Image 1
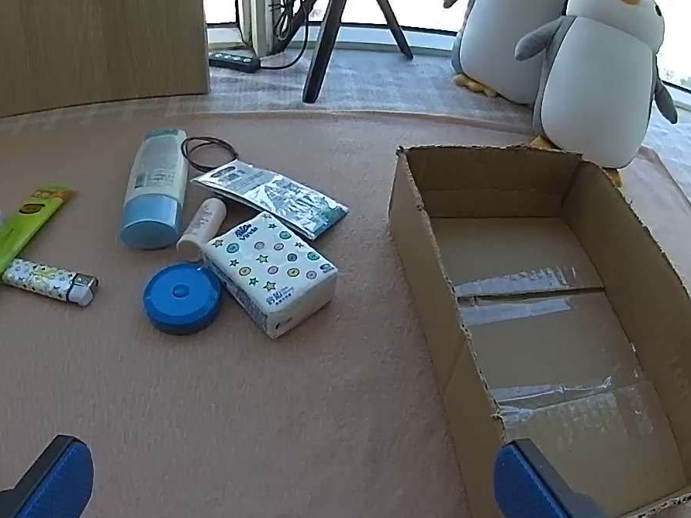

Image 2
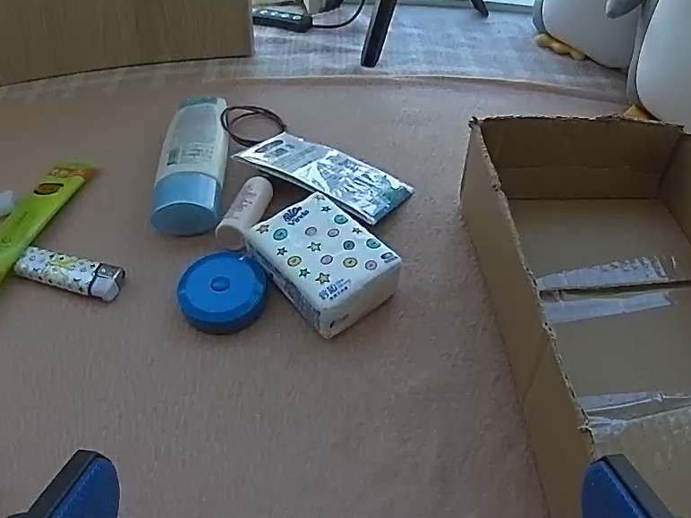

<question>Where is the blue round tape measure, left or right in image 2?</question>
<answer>left</answer>
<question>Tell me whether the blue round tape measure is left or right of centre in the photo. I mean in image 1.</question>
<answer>left</answer>
